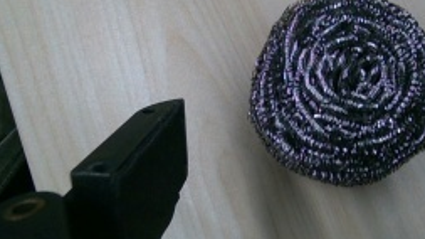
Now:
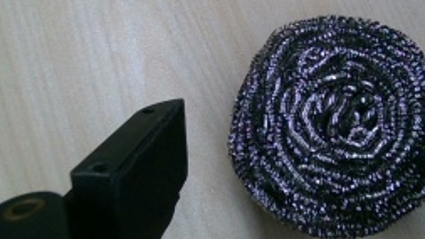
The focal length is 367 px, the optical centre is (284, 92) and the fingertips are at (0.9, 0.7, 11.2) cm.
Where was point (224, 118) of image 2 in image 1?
[239, 89]
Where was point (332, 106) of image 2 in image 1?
[342, 64]
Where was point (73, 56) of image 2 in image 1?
[100, 35]
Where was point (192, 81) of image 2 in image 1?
[210, 58]
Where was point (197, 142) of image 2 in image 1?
[216, 112]
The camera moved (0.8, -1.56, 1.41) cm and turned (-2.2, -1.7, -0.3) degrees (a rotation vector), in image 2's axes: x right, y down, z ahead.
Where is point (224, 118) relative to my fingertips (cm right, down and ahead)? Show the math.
Match in image 1: (239, 89)
Lens distortion: small
Corrected for the turn = (239, 89) rotated by (2.2, 1.7, 0.3) degrees = (250, 75)
Shift in y = 75 - 118 = -43 px
Pixels from centre = 75 - 92 = -17 px
Depth = (focal length * move down - pixels from centre * move ahead) / shift = (367 * (-1.56) - (-17) * 1.41) / (-43) = (-572.52 - (-23.97)) / (-43) = -548.55 / (-43) = 12.8 cm
Right of the camera = (x - centre x) * depth / focal length = (224 - 284) * 12.8 / 367 = -2.1 cm
Down from the camera = (y - centre y) * depth / focal length = (118 - 92) * 12.8 / 367 = 0.9 cm
Offset = (right, down, depth) - fingertips = (-2.1, 0.9, 12.8) - (0.9, 0.7, 11.2) = (-3.0, 0.2, 1.6) cm
Between the fingers? maybe
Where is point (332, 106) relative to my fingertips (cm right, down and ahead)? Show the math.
Match in image 1: (342, 64)
Lens distortion: small
Corrected for the turn = (342, 64) rotated by (2.2, 1.7, 0.3) degrees = (354, 50)
Shift in y = 50 - 106 = -56 px
Pixels from centre = 50 - 92 = -42 px
Depth = (focal length * move down - pixels from centre * move ahead) / shift = (367 * (-1.56) - (-42) * 1.41) / (-56) = (-572.52 - (-59.22)) / (-56) = -513.3 / (-56) = 9.2 cm
Right of the camera = (x - centre x) * depth / focal length = (332 - 284) * 9.2 / 367 = 1.2 cm
Down from the camera = (y - centre y) * depth / focal length = (106 - 92) * 9.2 / 367 = 0.4 cm
Offset = (right, down, depth) - fingertips = (1.2, 0.4, 9.2) - (0.9, 0.7, 11.2) = (0.3, -0.3, -2.0) cm
Between the fingers? yes
